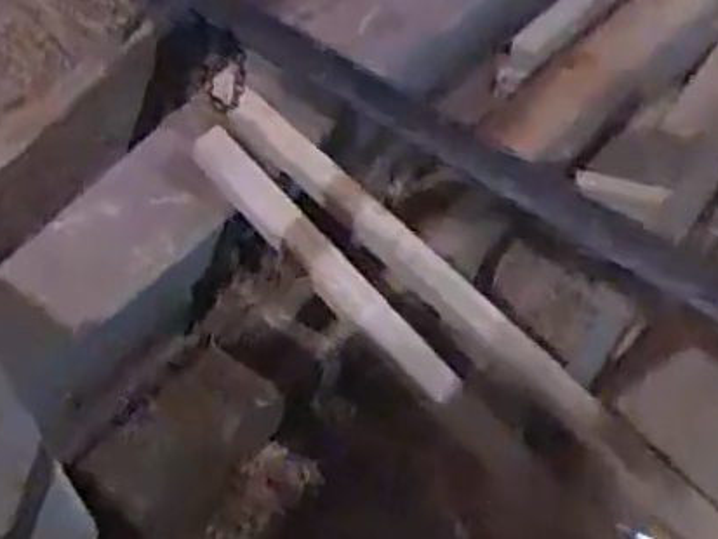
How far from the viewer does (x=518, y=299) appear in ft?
5.33

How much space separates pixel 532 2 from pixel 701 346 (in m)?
0.71

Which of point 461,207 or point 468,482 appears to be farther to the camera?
point 461,207

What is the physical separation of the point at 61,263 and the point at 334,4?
2.248ft

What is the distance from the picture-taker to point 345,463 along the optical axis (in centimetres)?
138.8

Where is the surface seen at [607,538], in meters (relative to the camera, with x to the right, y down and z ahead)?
(0.322, 0.348, 1.332)

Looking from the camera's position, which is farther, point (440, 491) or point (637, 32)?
point (637, 32)

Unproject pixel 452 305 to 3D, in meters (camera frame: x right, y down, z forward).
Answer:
(0.125, 0.048, 1.367)

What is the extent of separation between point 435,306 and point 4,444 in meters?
0.58

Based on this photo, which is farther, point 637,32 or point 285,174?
point 637,32

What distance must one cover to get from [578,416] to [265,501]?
434 mm

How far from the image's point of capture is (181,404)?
1.38m

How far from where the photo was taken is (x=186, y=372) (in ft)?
4.54

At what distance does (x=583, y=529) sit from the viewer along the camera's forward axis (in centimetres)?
134.3

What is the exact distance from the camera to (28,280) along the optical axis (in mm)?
1296

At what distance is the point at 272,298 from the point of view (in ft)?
4.58

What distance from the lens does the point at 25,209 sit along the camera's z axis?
2.845ft

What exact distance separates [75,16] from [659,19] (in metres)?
1.10

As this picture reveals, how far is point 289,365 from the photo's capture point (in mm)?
1397

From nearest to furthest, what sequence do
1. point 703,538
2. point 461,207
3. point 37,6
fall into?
point 703,538, point 461,207, point 37,6

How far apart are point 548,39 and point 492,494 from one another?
43.10 inches

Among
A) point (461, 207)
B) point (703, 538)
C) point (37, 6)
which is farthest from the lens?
point (37, 6)

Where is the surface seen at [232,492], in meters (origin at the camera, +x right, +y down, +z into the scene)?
(-0.171, 0.302, 1.372)
